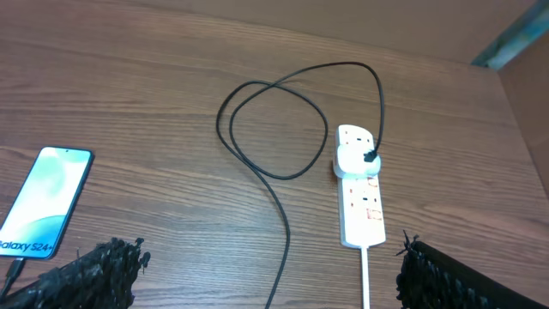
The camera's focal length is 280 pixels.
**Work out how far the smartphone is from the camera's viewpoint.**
0.370 m

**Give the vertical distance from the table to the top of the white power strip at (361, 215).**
0.025 m

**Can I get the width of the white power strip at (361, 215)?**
0.066 m

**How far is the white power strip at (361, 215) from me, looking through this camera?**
0.418 m

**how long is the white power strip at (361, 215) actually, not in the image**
0.104 m

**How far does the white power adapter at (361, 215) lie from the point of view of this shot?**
0.418 m

